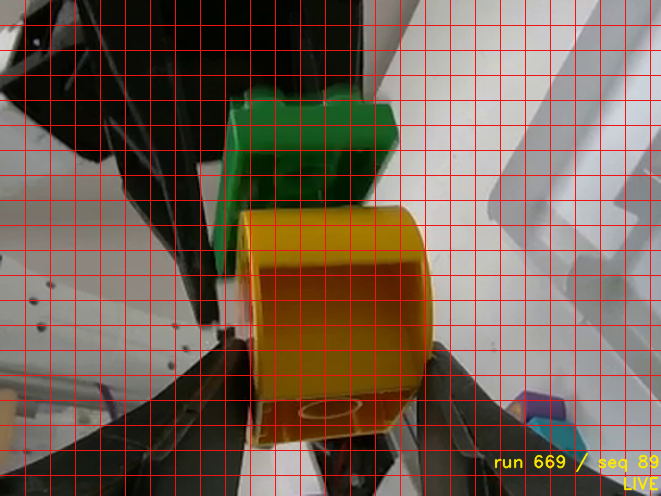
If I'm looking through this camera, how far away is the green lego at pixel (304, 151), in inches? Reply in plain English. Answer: Depth: 5.2 in.
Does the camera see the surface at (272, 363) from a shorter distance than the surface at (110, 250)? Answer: yes
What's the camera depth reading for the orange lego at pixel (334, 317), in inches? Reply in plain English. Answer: Depth: 5.3 in.
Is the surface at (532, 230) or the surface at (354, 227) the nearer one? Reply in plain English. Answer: The surface at (354, 227) is nearer.
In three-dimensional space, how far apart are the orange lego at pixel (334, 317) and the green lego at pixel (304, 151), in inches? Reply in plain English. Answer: Close to 1.2 in.
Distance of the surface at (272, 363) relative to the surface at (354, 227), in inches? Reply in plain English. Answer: About 1.2 in apart.
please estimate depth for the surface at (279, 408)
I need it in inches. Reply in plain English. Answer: The surface at (279, 408) sits about 5.8 in away.
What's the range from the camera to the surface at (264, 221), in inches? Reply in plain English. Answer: About 5.3 in from the camera.
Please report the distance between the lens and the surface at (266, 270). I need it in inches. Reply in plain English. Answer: 5.3 in.
